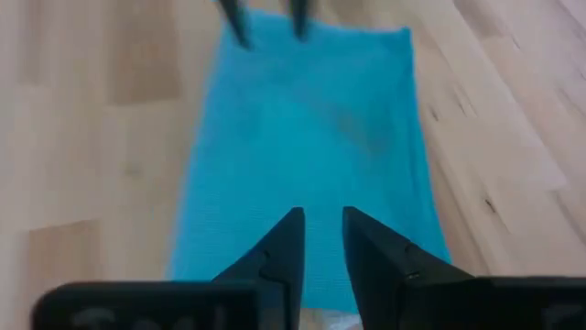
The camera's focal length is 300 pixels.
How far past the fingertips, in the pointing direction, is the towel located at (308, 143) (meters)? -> 0.098 m
